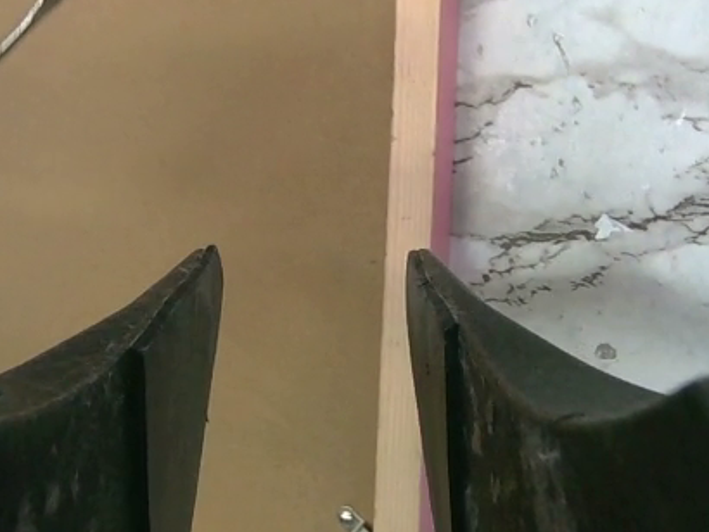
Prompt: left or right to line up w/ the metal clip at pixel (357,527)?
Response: Right

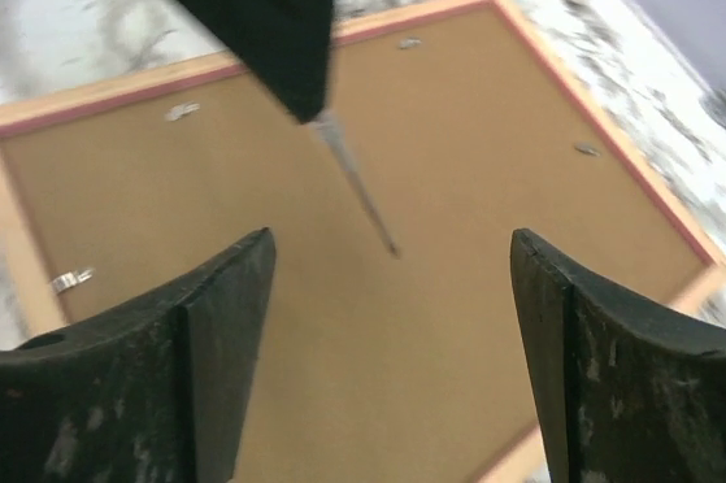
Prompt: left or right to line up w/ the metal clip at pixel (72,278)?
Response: Left

